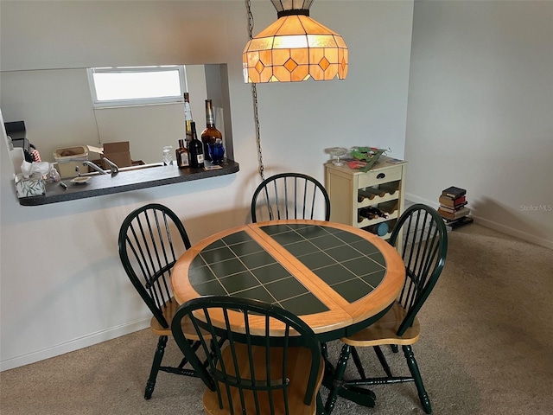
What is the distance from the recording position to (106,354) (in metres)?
2.40

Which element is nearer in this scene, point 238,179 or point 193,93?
point 238,179

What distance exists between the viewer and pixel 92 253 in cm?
236

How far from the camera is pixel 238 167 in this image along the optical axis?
8.45 ft

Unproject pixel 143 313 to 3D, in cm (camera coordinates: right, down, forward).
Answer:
(-85, 67, 261)

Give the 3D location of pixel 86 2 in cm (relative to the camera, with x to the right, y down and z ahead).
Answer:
(-94, -101, 204)

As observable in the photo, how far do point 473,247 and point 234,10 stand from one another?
8.73 ft

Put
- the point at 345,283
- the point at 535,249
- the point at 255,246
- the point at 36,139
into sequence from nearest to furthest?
the point at 345,283 → the point at 255,246 → the point at 535,249 → the point at 36,139

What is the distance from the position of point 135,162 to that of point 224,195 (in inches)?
62.7

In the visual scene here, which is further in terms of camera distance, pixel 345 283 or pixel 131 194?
pixel 131 194

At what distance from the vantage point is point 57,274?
230cm

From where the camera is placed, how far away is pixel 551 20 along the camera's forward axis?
10.1ft

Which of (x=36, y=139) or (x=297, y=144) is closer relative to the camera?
(x=297, y=144)

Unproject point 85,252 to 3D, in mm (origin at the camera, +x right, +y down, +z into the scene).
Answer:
(-1083, 258, 2342)

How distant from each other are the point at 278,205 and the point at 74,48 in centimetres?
152

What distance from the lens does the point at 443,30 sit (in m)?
3.91

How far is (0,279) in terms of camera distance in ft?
7.18

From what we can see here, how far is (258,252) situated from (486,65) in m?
2.94

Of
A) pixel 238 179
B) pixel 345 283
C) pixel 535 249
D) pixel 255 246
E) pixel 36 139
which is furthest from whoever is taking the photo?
pixel 36 139

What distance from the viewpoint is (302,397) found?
4.81ft

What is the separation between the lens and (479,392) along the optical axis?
1979 millimetres

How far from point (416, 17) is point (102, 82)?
3229 mm

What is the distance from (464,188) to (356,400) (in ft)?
9.35
